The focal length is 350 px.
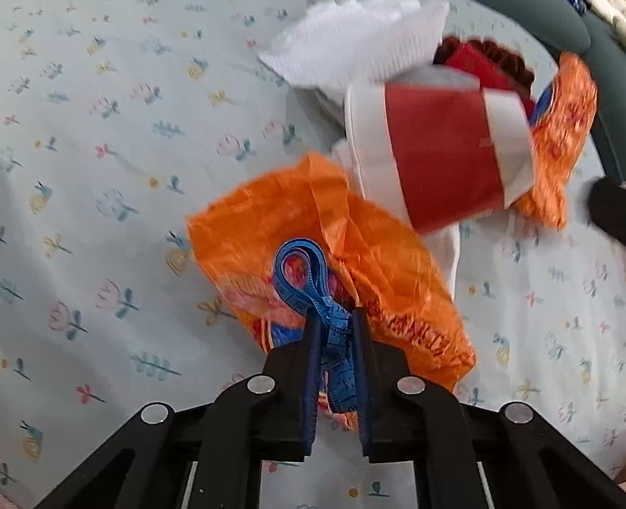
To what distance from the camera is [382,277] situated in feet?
0.537

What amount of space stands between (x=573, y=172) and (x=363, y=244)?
0.262 m

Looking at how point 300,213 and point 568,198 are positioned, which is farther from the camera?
point 568,198

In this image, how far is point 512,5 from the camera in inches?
23.38

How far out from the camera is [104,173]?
17.2cm

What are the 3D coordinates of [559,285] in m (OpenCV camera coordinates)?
(0.183, 0.027, 0.215)

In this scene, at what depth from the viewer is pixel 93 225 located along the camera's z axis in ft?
0.531

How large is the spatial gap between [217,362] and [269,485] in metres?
0.066

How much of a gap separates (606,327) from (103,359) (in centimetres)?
35.4

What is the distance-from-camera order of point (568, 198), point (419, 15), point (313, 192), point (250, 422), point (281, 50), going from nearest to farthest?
1. point (250, 422)
2. point (313, 192)
3. point (419, 15)
4. point (281, 50)
5. point (568, 198)

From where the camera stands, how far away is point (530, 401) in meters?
0.181

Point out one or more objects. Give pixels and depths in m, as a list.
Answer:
- blue tape [320, 294]: 0.124 m

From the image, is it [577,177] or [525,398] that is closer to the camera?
[525,398]

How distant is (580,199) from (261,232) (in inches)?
11.59

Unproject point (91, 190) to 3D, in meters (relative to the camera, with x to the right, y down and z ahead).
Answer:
(-0.126, -0.033, 0.167)

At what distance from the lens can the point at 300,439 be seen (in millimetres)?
67

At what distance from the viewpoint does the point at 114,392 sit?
0.457ft

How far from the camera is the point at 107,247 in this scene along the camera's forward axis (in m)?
0.160
